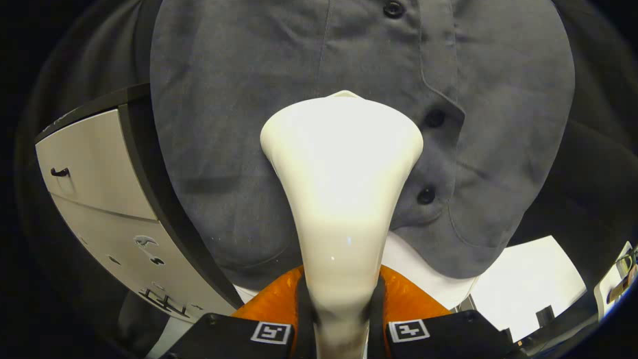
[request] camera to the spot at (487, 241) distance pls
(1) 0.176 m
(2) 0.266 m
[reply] (1) 0.176 m
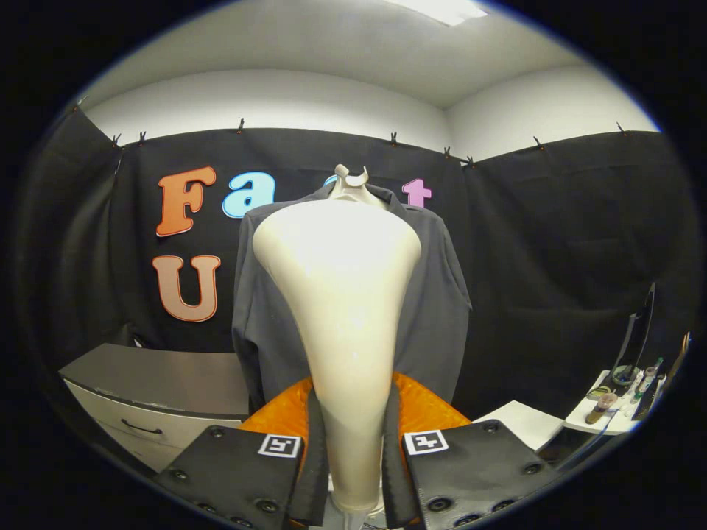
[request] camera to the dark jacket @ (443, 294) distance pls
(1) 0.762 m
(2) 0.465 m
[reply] (2) 0.465 m
